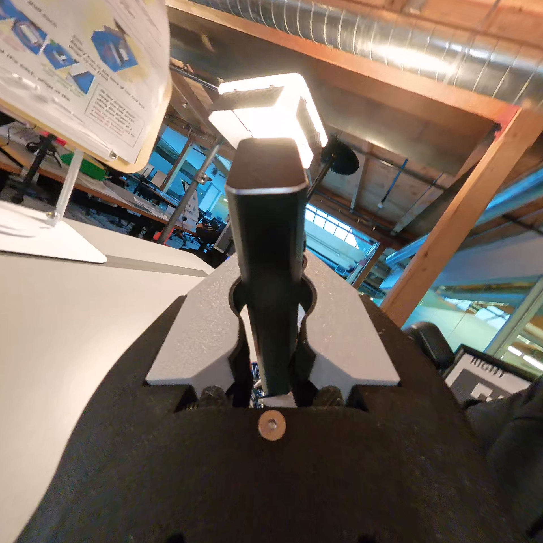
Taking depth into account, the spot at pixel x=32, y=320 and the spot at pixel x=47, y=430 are 11 centimeters apart.
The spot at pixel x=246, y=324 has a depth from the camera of 53 centimeters.
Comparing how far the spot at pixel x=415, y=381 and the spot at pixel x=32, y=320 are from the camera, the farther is the spot at pixel x=32, y=320.
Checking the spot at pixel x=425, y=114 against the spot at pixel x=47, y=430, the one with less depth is the spot at pixel x=47, y=430.
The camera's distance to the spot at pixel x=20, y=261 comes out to 27 centimeters.
